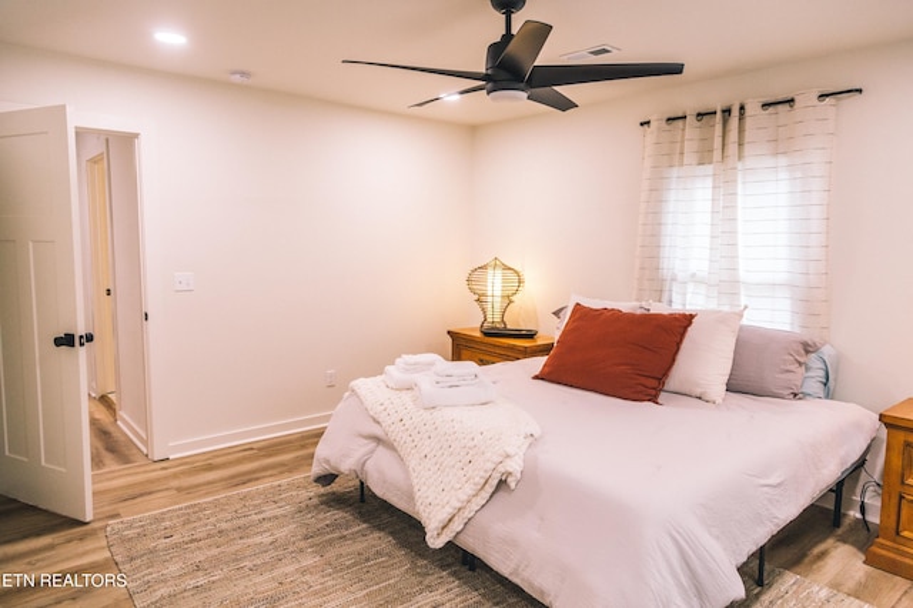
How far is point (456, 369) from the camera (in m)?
2.760
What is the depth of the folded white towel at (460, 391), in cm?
266.4
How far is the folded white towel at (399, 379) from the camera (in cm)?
293.8
